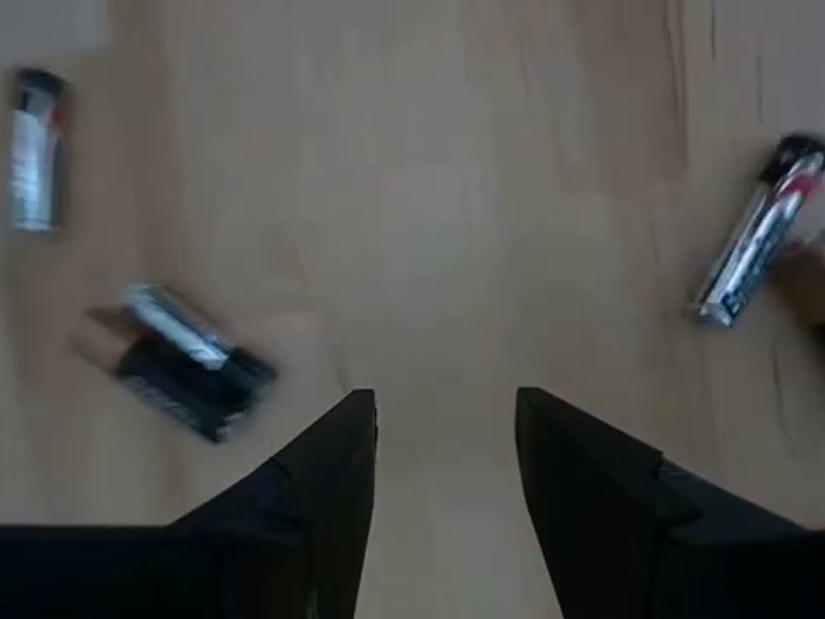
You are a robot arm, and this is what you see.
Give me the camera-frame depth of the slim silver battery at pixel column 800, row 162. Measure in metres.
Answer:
0.116 metres.
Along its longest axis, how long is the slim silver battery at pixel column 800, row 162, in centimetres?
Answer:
4.5 centimetres.
